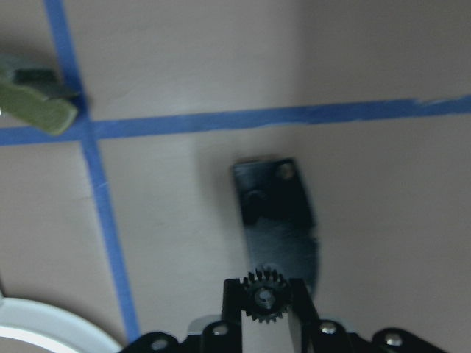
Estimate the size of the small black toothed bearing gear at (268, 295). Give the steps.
Real span: about 1.9 cm
Endpoints: (246, 297), (290, 294)
Span in the image = sqrt((290 - 246)^2 + (297 - 294)^2) = 44 px
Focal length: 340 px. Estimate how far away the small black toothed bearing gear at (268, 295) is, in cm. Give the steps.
Depth = focal length * real span / span in the image = 340 * 1.9 / 44 = 14.7 cm
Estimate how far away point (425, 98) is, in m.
0.168
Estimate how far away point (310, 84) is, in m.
0.166
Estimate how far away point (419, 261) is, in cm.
19.8
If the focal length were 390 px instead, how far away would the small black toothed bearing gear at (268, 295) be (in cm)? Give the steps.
Depth = focal length * real span / span in the image = 390 * 1.9 / 44 = 16.8 cm
